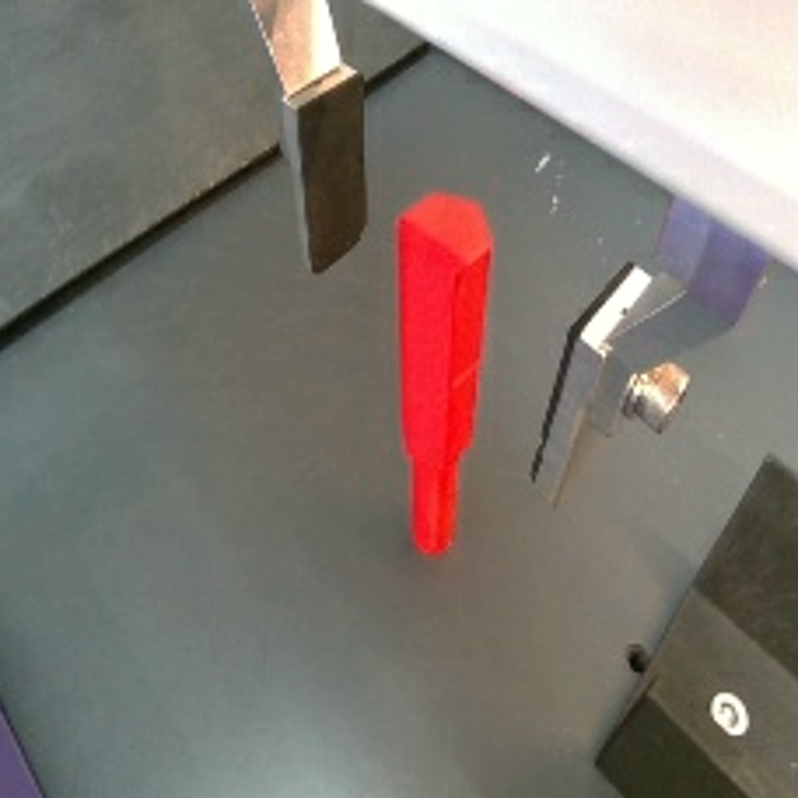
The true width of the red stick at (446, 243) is 19 mm.
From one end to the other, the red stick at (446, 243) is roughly 98 mm.
